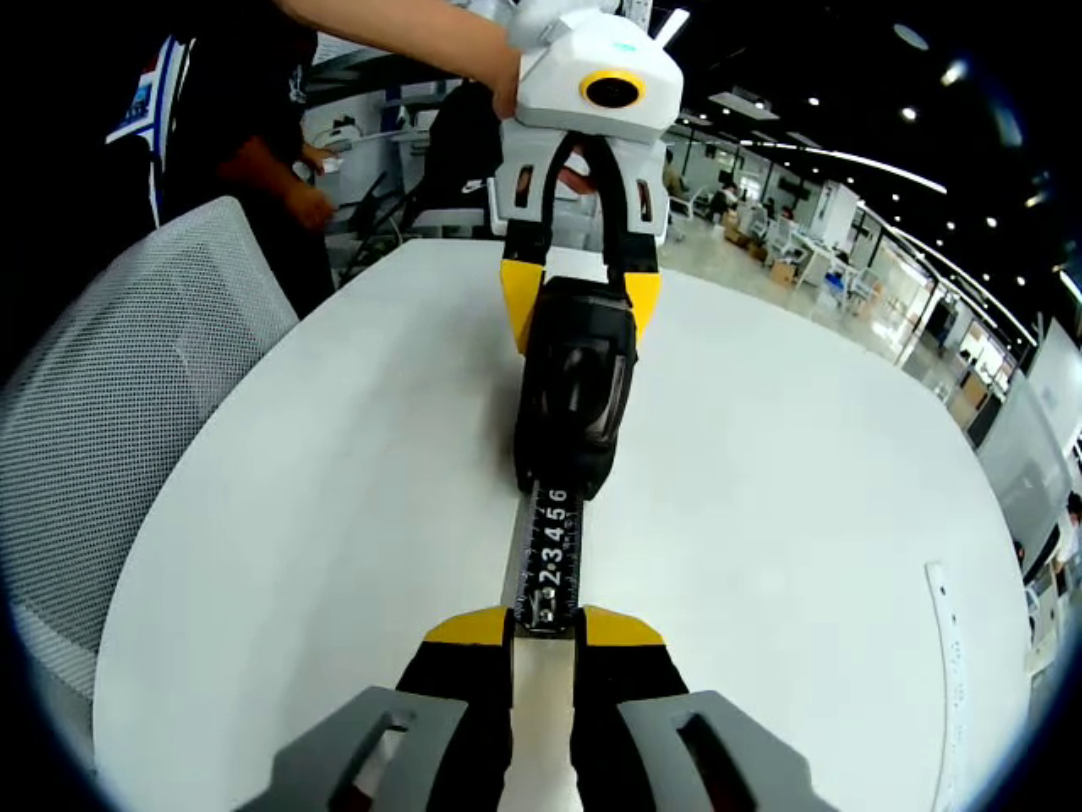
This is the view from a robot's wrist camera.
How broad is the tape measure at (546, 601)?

0.9 inches

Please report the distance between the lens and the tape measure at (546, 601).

It's about 4.8 inches away.

